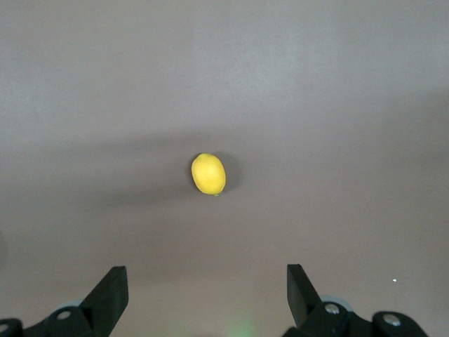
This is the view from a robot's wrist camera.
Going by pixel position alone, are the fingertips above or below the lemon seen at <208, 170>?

Below

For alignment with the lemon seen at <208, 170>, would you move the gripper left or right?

Left

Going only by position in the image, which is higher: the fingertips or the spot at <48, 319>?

The fingertips

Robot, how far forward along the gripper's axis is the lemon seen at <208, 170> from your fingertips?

Around 35.4 cm

